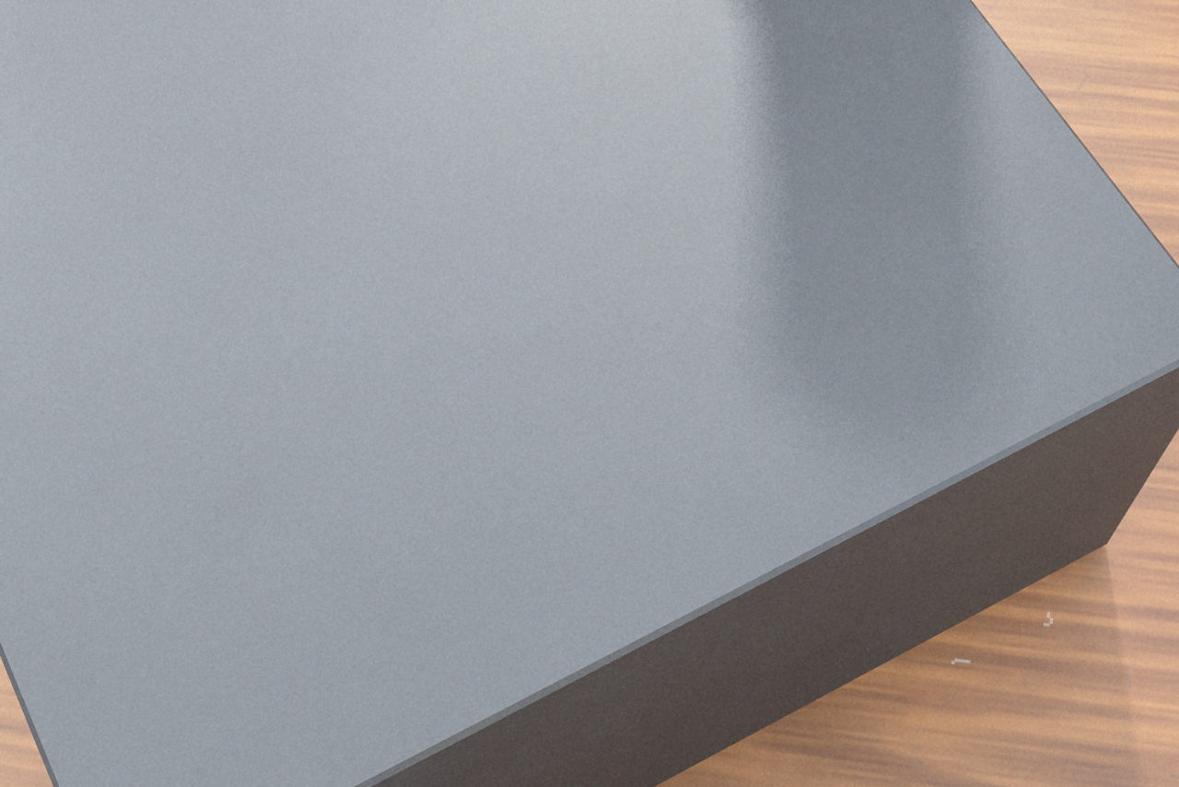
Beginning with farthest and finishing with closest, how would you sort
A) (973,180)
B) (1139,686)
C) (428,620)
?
(1139,686) → (973,180) → (428,620)

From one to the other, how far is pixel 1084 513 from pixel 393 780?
0.13m

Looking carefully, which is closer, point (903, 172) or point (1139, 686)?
point (903, 172)

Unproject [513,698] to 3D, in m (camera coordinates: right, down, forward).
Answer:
(-0.010, 0.039, 0.240)

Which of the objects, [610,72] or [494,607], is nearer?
[494,607]

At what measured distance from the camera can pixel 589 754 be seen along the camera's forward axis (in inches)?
10.88

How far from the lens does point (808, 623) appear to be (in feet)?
0.91

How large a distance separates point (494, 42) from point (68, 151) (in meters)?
0.07

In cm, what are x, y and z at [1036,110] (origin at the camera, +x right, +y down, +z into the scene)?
(6.7, -4.2, 27.9)

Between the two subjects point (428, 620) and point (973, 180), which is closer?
point (428, 620)

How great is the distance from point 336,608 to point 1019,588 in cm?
13.6

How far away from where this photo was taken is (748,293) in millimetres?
266

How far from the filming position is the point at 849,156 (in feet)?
0.90

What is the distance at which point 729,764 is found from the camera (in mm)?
318

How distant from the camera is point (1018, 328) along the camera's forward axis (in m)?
0.26

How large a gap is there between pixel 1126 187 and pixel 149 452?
0.672 feet

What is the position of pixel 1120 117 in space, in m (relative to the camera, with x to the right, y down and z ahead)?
(0.106, -0.055, 0.374)

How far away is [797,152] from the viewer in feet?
0.91

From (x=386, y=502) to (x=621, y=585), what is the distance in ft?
0.11

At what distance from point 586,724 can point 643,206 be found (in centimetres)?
7.5

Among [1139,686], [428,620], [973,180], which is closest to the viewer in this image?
[428,620]

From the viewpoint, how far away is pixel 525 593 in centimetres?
24.7

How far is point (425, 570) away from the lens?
0.25 meters
